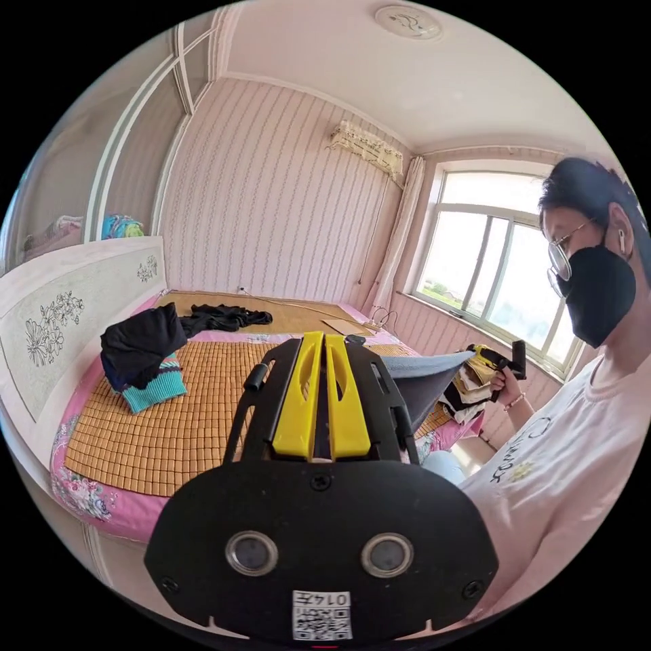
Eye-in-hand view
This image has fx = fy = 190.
the orange bamboo mat at (169, 420) distance to camera - 54 centimeters
closest to lens, point (433, 205) or point (243, 224) - point (243, 224)
point (487, 291) camera distance - 168 centimeters
Euclidean distance point (209, 230) to the orange bamboo mat at (169, 420) - 168 centimeters
point (185, 466) distance from viewpoint - 42 centimeters
